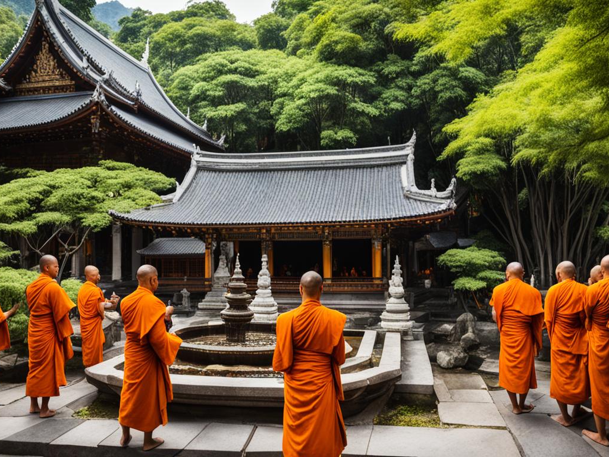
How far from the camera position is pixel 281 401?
529 centimetres

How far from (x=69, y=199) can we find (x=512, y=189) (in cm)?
1743

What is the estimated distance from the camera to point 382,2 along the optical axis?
1088 inches

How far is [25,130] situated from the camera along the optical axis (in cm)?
1710

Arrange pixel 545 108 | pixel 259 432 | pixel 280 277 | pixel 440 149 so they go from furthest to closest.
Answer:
1. pixel 440 149
2. pixel 280 277
3. pixel 545 108
4. pixel 259 432

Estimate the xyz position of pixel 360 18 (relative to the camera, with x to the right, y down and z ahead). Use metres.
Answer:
(3.46, -13.09, 27.66)

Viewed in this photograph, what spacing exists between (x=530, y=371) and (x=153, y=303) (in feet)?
15.2

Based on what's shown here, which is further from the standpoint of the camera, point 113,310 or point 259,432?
point 113,310

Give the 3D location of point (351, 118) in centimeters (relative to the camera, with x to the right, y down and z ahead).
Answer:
(278, -657, 2644)

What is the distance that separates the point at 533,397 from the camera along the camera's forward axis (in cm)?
656

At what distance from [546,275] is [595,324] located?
14995mm

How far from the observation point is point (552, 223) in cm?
1809

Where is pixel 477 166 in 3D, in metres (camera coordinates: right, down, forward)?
(6.69, -2.38, 17.13)

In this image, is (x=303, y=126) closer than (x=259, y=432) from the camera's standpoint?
No

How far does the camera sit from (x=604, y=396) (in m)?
4.77

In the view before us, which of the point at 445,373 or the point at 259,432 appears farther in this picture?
the point at 445,373

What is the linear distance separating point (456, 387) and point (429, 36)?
1049cm

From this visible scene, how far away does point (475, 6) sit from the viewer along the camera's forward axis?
9666mm

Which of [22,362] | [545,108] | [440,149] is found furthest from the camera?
[440,149]

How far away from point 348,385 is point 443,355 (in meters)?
6.13

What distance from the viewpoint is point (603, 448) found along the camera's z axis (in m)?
4.70

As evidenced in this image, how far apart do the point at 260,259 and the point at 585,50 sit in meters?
16.2

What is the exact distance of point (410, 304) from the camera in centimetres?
1705
